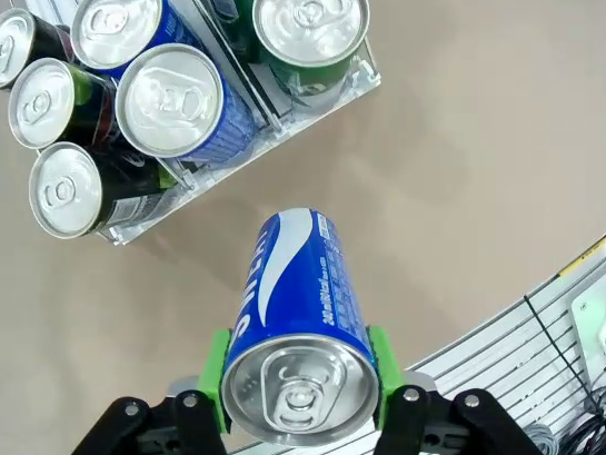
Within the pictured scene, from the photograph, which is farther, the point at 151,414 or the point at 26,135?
the point at 26,135

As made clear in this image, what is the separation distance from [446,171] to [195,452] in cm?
28.5

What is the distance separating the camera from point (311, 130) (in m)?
0.306

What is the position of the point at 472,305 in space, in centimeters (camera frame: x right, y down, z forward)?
(14.6, 6.8, 32.3)

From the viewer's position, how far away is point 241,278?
0.323 meters

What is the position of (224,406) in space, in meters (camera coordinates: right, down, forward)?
(-0.024, 0.054, 0.111)

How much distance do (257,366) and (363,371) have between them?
3.1 cm

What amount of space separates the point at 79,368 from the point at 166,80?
313mm

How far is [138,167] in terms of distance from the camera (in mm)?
237

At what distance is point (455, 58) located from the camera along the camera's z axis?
295 millimetres

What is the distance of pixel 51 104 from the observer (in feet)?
0.602

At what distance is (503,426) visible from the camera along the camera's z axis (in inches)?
3.45

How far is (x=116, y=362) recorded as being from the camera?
33.5 cm

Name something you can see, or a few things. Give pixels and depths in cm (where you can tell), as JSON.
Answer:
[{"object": "blue can", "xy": [298, 320], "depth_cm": 11.5}, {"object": "dispenser", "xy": [317, 107]}]

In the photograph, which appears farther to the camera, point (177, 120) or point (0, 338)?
point (0, 338)

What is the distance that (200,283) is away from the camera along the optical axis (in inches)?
12.74

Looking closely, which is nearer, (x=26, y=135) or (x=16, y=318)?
(x=26, y=135)

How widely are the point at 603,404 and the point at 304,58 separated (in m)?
0.660
